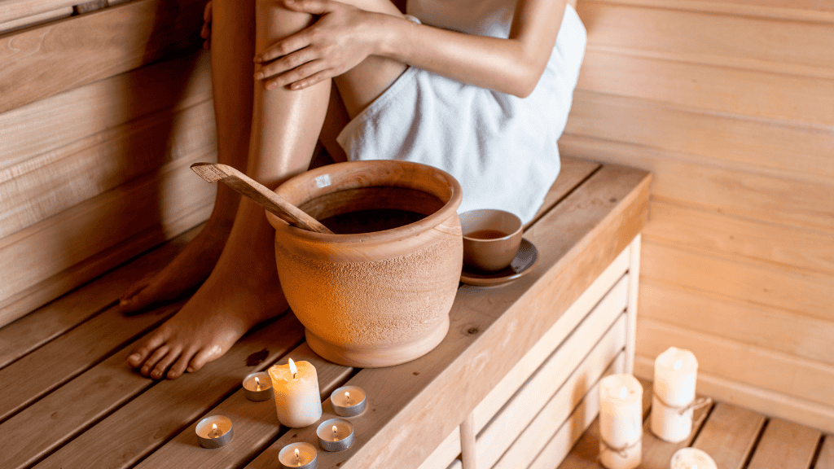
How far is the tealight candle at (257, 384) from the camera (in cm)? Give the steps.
Edge pixels: (242, 386), (272, 386)
Real size: about 4.8 cm
Apparent size = 272 - 242 = 30 px
Focal length: about 720 px
Depth = focal length * real size / apparent size = 720 * 4.8 / 30 = 115.2 cm
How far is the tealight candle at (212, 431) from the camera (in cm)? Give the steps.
Edge pixels: (195, 431), (233, 431)
Real size: about 5.6 cm
Apparent size = 233 - 195 = 38 px
Depth = focal length * real size / apparent size = 720 * 5.6 / 38 = 106.1 cm
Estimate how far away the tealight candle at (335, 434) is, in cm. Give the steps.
Edge pixels: (316, 434), (354, 434)
Real size: about 5.5 cm
Apparent size = 354 - 316 = 38 px
Depth = focal length * real size / apparent size = 720 * 5.5 / 38 = 104.2 cm
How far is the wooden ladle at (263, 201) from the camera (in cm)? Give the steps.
Edge pixels: (194, 163), (333, 233)
Real size: about 23.1 cm
Apparent size = sqrt((333 - 194)^2 + (233 - 163)^2) = 156 px
Depth = focal length * real size / apparent size = 720 * 23.1 / 156 = 106.6 cm
